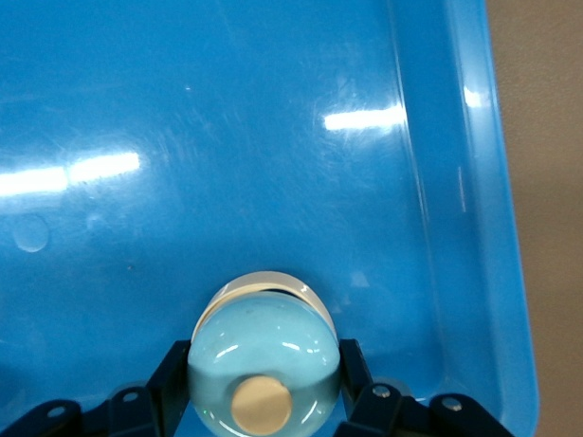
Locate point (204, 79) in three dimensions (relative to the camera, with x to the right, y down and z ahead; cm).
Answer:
(-3.7, -6.0, 15.7)

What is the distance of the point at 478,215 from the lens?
0.134 metres

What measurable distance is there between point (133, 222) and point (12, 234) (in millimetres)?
55

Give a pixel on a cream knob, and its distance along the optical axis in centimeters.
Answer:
[262, 407], 11.4 centimeters

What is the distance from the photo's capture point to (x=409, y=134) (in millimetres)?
159

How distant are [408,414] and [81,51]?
0.611ft

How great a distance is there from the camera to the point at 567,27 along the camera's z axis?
16.0cm

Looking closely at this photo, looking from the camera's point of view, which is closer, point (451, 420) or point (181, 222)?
point (451, 420)

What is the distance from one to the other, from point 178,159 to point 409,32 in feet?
0.359

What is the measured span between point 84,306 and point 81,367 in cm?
2.9

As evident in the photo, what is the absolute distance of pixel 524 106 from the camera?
0.532ft

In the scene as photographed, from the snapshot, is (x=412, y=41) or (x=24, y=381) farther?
(x=24, y=381)

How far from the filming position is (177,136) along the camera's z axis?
0.522 ft

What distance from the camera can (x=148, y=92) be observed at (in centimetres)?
15.8

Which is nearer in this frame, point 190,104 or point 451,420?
point 451,420

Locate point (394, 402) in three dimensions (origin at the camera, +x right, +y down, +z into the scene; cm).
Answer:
(3.0, 5.4, 10.7)

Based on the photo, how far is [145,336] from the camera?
0.167 meters

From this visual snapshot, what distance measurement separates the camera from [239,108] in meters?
0.158
